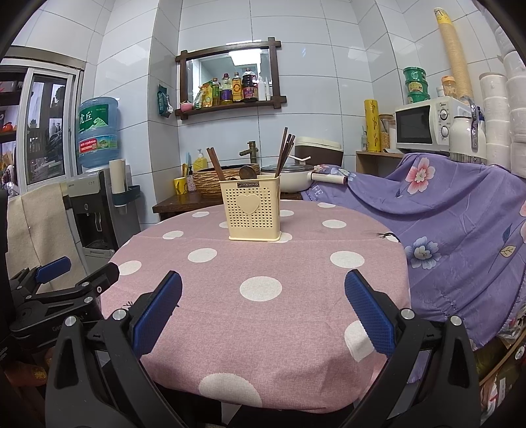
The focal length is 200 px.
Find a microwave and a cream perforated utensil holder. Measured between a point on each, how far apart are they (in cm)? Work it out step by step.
Microwave: at (424, 123), depth ≈ 65.0 cm
Cream perforated utensil holder: at (251, 202), depth ≈ 47.4 cm
Gap in the image plane ≈ 87.8 cm
Depth gap = 65.0 - 47.4 = 17.6 cm
Total distance = √(gap in the image plane² + depth gap²) = √(87.8² + 17.6²) = 89.5 cm
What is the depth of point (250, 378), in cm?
16.0
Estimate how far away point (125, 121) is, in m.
0.90
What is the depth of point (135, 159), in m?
0.97
